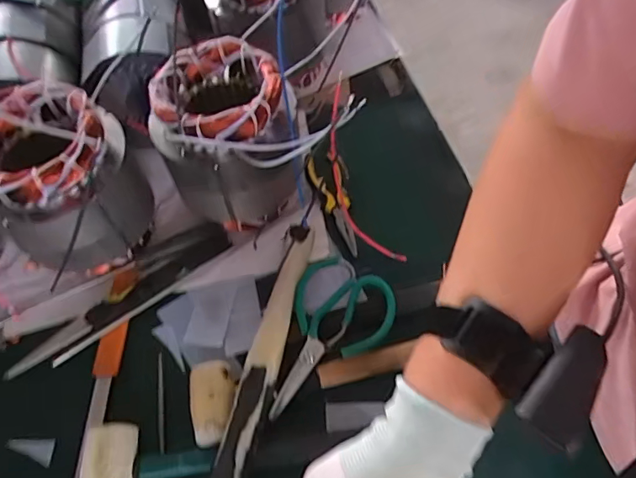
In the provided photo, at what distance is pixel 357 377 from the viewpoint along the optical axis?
0.50m

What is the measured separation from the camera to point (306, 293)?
0.55 metres

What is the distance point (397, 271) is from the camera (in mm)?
609

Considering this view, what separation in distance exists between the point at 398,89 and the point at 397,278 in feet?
0.97

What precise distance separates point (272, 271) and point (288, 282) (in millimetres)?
53

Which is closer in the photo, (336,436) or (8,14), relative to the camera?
(336,436)

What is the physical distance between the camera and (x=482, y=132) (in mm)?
1758

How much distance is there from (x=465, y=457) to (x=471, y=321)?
7.9 cm

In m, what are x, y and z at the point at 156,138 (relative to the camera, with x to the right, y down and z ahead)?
(-0.169, -0.105, 0.505)

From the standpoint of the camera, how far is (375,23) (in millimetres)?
803

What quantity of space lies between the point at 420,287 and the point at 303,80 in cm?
36.9

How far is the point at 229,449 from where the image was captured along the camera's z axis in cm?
41.8

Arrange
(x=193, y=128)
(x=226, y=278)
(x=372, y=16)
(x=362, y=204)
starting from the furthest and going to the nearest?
(x=372, y=16)
(x=362, y=204)
(x=226, y=278)
(x=193, y=128)

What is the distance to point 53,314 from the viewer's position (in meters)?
0.54

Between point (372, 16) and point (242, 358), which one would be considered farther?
point (372, 16)

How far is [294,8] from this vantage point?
588 millimetres

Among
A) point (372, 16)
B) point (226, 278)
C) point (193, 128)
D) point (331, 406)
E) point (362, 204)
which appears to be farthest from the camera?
point (372, 16)

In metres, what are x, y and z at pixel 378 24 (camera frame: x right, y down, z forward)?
(0.101, -0.360, 0.809)

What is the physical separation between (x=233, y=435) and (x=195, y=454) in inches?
2.23

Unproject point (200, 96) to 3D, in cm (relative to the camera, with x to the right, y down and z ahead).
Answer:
(-12.7, -15.4, 52.1)

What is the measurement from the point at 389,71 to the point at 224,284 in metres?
0.42

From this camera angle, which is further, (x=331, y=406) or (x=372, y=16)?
(x=372, y=16)

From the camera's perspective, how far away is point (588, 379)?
0.27 meters
